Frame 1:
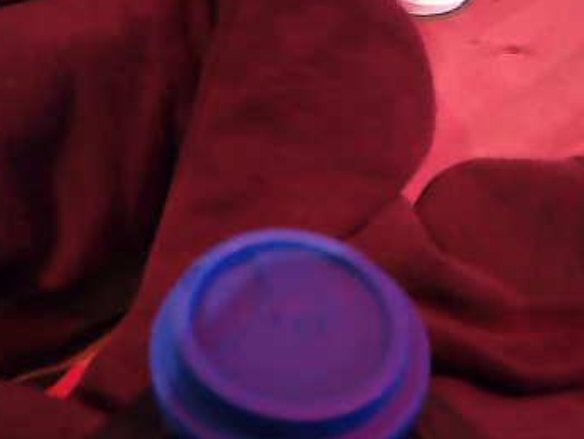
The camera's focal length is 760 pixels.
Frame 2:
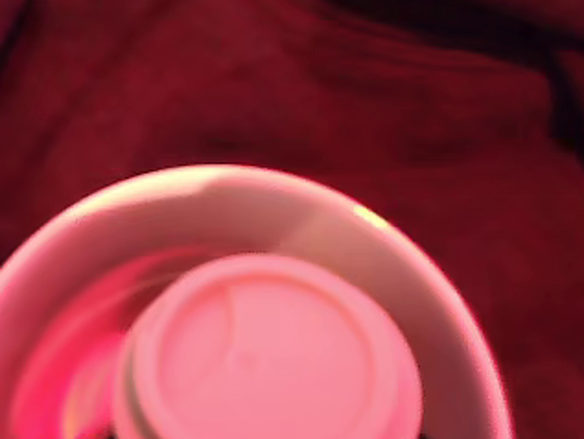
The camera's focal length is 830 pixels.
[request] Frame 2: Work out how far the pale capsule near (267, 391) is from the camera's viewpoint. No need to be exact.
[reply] 96 mm.
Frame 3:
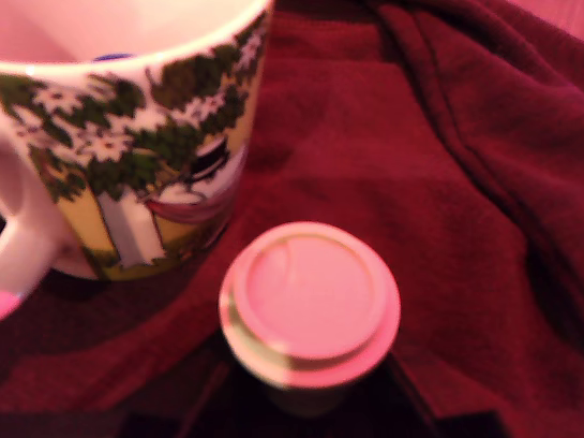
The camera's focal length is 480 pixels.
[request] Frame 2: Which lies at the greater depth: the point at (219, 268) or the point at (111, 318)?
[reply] The point at (111, 318).
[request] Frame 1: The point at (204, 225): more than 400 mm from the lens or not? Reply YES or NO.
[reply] NO.
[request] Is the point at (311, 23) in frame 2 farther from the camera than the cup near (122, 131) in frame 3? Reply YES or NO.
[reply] YES.
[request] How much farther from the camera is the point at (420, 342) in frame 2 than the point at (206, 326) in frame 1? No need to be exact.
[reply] 41 mm.
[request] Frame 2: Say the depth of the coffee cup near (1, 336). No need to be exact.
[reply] 121 mm.
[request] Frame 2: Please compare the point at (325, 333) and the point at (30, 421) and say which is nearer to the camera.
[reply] The point at (325, 333).
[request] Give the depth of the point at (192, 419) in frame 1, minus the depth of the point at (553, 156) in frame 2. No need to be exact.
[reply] -135 mm.
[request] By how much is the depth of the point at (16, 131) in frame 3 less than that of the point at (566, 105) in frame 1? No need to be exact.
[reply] 330 mm.
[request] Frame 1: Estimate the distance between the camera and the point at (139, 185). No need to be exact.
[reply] 227 mm.
